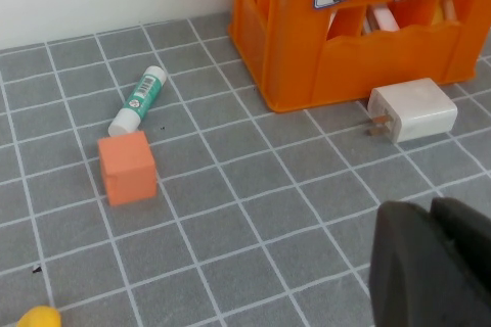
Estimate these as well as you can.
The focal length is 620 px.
Input: Set the gripper width for the white charger block located at (x=409, y=110): how wide is it?
Output: ~6.5 centimeters
Input: Distance of the small orange cube located at (x=128, y=169) from the lens?
Output: ~44.8 centimeters
Input: Please tell me the depth of the white charger block located at (x=409, y=110) as seen from the camera.
Output: ~51.1 centimeters
Input: Quick check: how far is the white charger block located at (x=409, y=110) from the green-and-white tube located at (x=138, y=100)?
Output: ~22.6 centimeters
